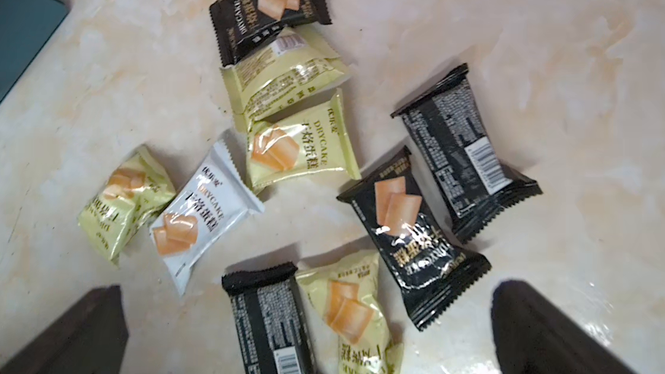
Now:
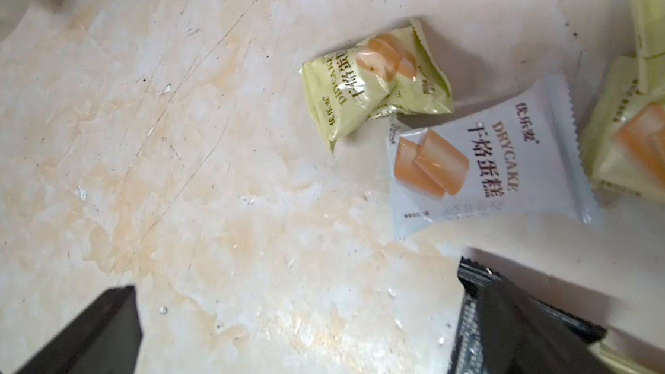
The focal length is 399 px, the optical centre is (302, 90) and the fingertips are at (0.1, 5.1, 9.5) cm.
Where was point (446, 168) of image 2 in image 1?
[185, 230]
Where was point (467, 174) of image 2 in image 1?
[198, 225]
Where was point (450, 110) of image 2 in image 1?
[174, 194]
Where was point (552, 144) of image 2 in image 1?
[228, 180]
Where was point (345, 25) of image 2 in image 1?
[100, 174]
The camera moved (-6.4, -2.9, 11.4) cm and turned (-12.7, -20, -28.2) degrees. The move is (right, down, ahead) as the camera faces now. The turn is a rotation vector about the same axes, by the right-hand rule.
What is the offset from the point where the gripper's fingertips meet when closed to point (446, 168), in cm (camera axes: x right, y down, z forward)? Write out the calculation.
Match in image 1: (185, 230)
Lens distortion: small
Corrected for the turn = (185, 230) rotated by (12.7, 20, 28.2) degrees = (298, 102)
Parallax in x = 298 − 446 = -148 px
Pixels from centre = 298 − 302 = -4 px
Depth = (focal length × move right − pixels from centre × move ahead) / parallax = (399 × (-6.4) − (-4) × 11.4) / (-148) = (-2553.6 − (-45.6)) / (-148) = -2508 / (-148) = 16.9 cm
Right of the camera ≈ 6.1 cm
Down from the camera ≈ 3.1 cm
From the fingertips = (right, down, depth) − fingertips = (6.1, 3.1, 16.9) − (0.1, 5.1, 9.5) = (6.0, -2.0, 7.4) cm
Between the fingers? no
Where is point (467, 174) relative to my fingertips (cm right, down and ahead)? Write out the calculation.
Match in image 1: (198, 225)
Lens distortion: small
Corrected for the turn = (198, 225) rotated by (12.7, 20, 28.2) degrees = (310, 104)
Parallax in x = 310 − 467 = -157 px
Pixels from centre = 310 − 302 = 8 px
Depth = (focal length × move right − pixels from centre × move ahead) / parallax = (399 × (-6.4) − 8 × 11.4) / (-157) = (-2553.6 − 91.2) / (-157) = -2644.8 / (-157) = 16.8 cm
Right of the camera ≈ 6.9 cm
Down from the camera ≈ 3.3 cm
From the fingertips = (right, down, depth) − fingertips = (6.9, 3.3, 16.8) − (0.1, 5.1, 9.5) = (6.8, -1.8, 7.3) cm
Between the fingers? no
